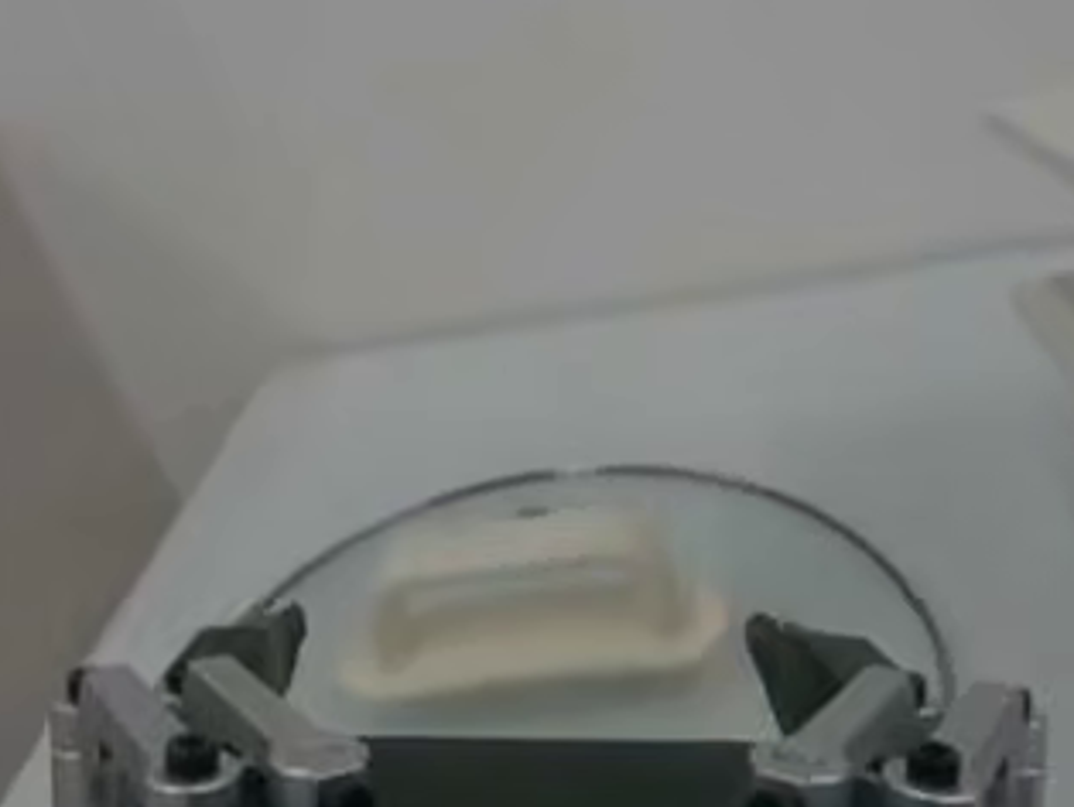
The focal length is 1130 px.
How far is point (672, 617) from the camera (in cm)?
37.9
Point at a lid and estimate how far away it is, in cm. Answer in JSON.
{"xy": [501, 586], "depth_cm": 37.2}
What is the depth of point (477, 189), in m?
0.682
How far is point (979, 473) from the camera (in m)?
0.471
